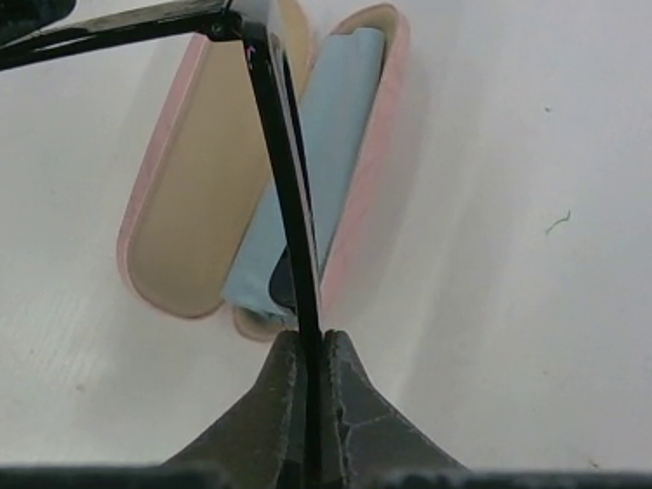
Estimate the distance from the camera to the spot at (459, 204). approx. 32.5 centimeters
Estimate depth: the spot at (108, 80). approx. 33.2 centimeters
Would you say the spot at (152, 115) lies more than 20 centimeters from where the camera is? True or false? true
Can you tell how far the spot at (72, 265) is from the camera? approx. 30.8 centimeters
Estimate, in the real 3D scene, the distance from the spot at (72, 265) to the spot at (98, 221). approx. 2.3 centimeters
What's the length of the vector from the spot at (569, 298) to the spot at (152, 115)? approx. 21.6 centimeters
Report the depth value at the spot at (365, 279). approx. 31.3 centimeters
